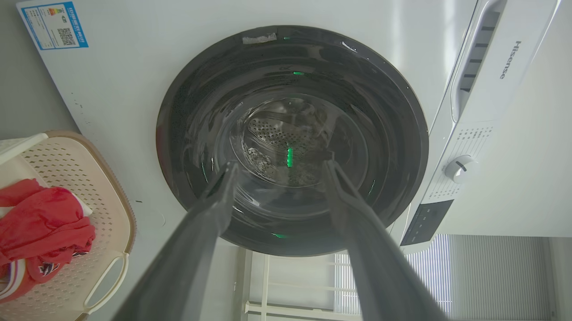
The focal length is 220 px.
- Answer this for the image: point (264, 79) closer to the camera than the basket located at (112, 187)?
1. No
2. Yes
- 2.
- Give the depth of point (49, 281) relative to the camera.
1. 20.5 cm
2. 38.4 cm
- 2.
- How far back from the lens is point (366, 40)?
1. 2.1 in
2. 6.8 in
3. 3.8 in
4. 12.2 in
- 4.
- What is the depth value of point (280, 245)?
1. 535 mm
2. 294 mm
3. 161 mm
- 1.
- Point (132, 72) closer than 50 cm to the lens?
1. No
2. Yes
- 2.
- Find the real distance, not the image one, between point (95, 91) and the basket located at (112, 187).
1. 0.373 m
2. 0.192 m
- 2.
